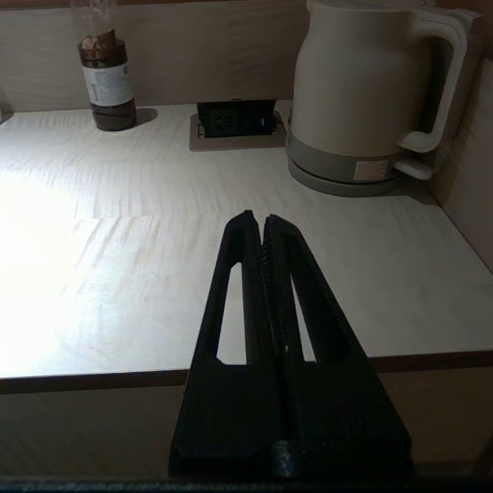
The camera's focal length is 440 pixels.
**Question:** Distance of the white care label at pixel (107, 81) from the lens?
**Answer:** 60.8 centimeters.

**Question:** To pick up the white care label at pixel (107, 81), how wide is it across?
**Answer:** 5.9 centimeters.

